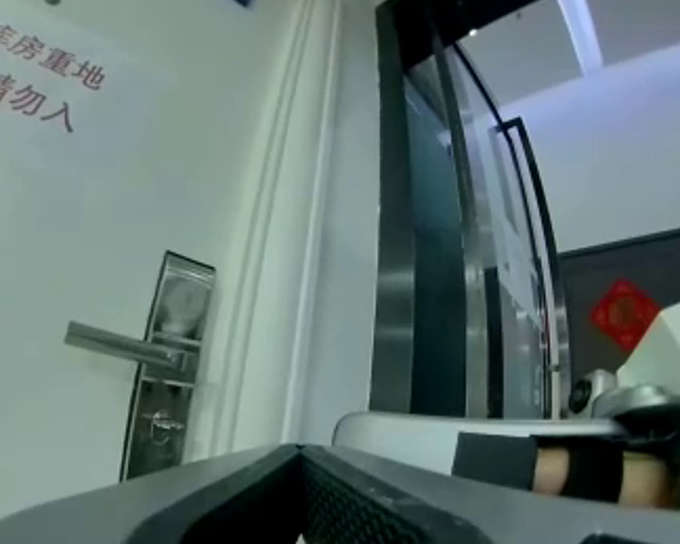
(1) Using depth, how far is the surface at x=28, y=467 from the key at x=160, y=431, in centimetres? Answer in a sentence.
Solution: In the real scene, the surface at x=28, y=467 and the key at x=160, y=431 are separated by 14.4 centimeters, point to point.
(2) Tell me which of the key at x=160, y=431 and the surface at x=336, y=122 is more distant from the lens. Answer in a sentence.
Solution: Comparing the key at x=160, y=431 with the surface at x=336, y=122, the object at greater depth is the surface at x=336, y=122.
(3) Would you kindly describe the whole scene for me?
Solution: The view looks up from a gripper, whose dark jaws show along the bottom edge. On the left is a white door with a metal lever handle, a lock and red Chinese writing, and on the right is a dark-framed glass door. Further right, a red diamond-shaped decoration hangs on a dark surface, with part of a person's arm or hand below it.
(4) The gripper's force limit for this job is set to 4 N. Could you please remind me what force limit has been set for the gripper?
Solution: The gripper's force limit is set to 4 N.
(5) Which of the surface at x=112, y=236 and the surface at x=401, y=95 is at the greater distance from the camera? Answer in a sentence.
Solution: Comparing the surface at x=112, y=236 with the surface at x=401, y=95, the object at greater depth is the surface at x=401, y=95.
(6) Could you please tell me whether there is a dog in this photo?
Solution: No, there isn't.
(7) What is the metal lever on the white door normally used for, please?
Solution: Opening the door.
